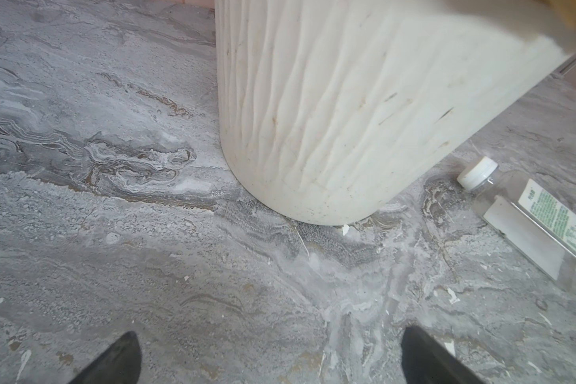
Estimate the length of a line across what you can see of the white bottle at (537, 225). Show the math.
Real span ≈ 6.6 cm
Edge pixels: (519, 249), (557, 200)
Span in the image = sqrt((557 - 519)^2 + (249 - 200)^2) = 62 px
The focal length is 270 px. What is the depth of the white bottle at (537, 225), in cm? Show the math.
Distance from the camera = focal length * real span / span in the image = 270 * 6.6 / 62 = 28.7 cm
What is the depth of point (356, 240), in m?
0.269
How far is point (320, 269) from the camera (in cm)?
24.7
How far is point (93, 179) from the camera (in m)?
0.247
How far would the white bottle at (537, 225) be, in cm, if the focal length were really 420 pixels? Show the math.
Distance from the camera = focal length * real span / span in the image = 420 * 6.6 / 62 = 44.7 cm
